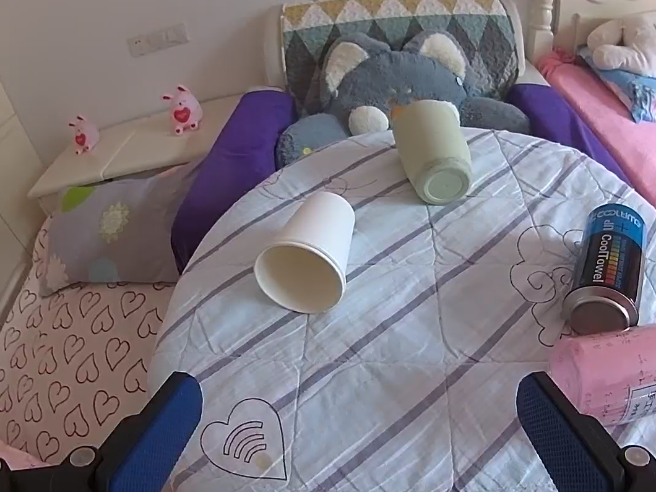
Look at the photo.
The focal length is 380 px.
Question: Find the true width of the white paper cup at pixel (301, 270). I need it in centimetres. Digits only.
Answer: 6.2

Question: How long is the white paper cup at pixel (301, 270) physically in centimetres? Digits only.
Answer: 10.6

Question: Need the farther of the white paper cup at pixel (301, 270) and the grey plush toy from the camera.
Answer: grey plush toy

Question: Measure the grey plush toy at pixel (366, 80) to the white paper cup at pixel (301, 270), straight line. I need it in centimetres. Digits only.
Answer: 74.1

